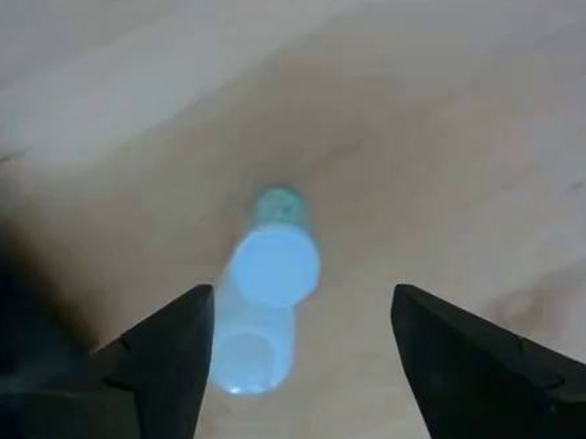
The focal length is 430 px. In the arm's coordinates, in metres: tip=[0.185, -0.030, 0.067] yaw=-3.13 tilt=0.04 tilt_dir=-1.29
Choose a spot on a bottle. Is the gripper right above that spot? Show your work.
Bottle: pixel (271, 274)
Spot straight below the gripper: (296, 276)
Gap right in the image ≈ -0.007 m
Gap up in the image ≈ 0.000 m
Image right, in the arm's axes = (cos(yaw), sin(yaw)) = (cos(-3.13), sin(-3.13)) = (-1.000, -0.012)
Image up, in the arm's axes = (-sin(yaw), cos(yaw)) = (0.012, -1.000)
Move = gap right * image right + gap up * image up = -0.007 * (-1.000, -0.012) + 0.000 * (0.012, -1.000) = (0.007, 0.000) m
Target = tip + move = (0.185, -0.030) + (0.007, 0.000) = (0.192, -0.030) m
Distance to move = sqrt(0.007^2 + 0.000^2) = 0.007 m
Lined up (within 0.02 m)? 0.007 < 0.02, so yes
